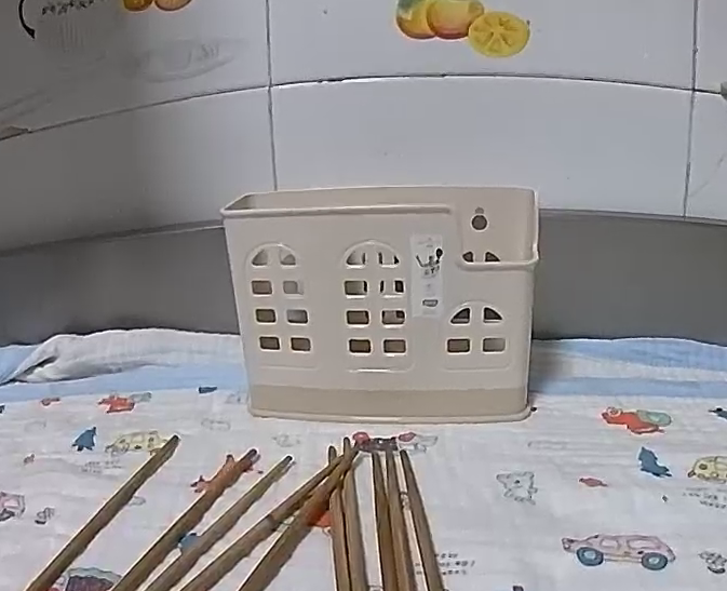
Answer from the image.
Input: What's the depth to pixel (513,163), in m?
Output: It's roughly 0.508 meters from the lens.
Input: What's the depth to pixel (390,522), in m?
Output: It's roughly 0.321 meters from the lens.
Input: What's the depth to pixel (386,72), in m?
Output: It's roughly 0.500 meters from the lens.
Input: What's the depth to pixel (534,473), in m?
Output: It's roughly 0.356 meters from the lens.
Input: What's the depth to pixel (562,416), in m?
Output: It's roughly 0.420 meters from the lens.
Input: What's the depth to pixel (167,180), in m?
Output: It's roughly 0.546 meters from the lens.
